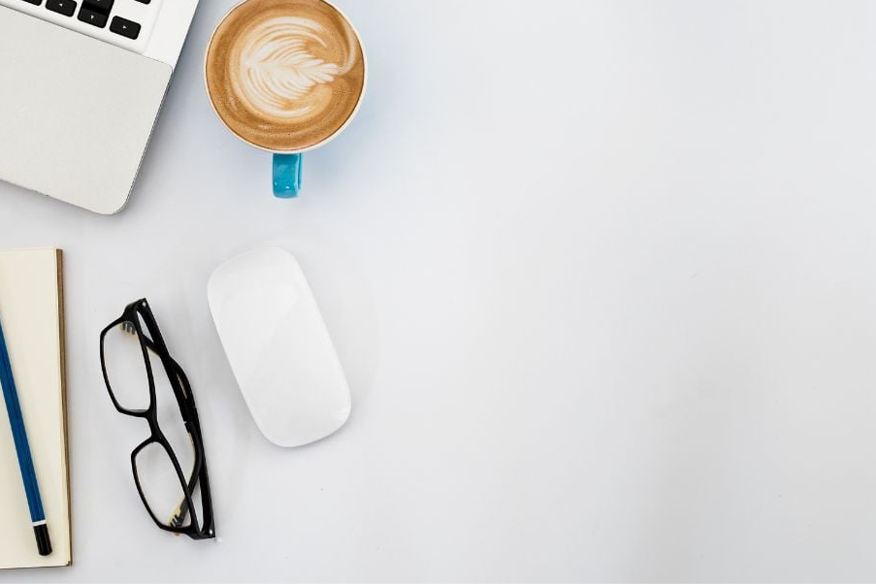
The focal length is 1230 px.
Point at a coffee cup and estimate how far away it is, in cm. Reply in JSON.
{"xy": [285, 78], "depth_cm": 68.8}
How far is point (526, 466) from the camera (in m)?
0.720
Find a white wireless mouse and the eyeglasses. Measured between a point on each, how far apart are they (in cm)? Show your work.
White wireless mouse: at (279, 348), depth ≈ 69.7 cm
Eyeglasses: at (168, 425), depth ≈ 71.7 cm
Offset in the image plane ≈ 8.3 cm
Depth offset = 71.7 - 69.7 = 2.0 cm
Total distance = √(offset in the image plane² + depth offset²) = √(8.3² + 2.0²) = 8.5 cm
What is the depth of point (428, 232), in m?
0.718
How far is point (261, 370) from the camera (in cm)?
69.8
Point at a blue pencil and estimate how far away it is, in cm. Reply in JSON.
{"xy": [13, 406], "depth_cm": 69.9}
